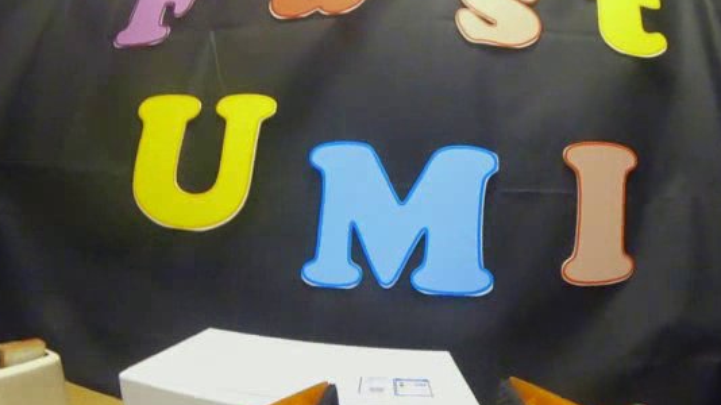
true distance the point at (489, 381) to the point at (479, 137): 19.7 inches.
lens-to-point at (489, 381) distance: 27.0 inches.
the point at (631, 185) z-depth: 27.8 inches.
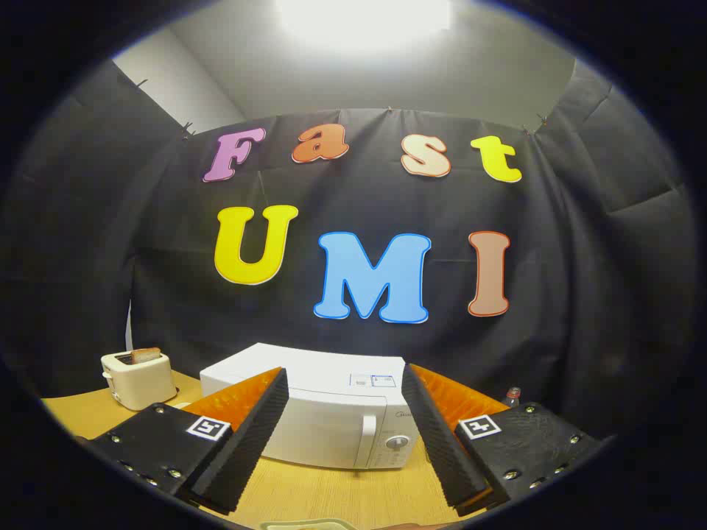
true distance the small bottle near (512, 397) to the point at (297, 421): 16.7 inches.
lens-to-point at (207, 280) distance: 28.8 inches.
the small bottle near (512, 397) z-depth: 13.4 inches.
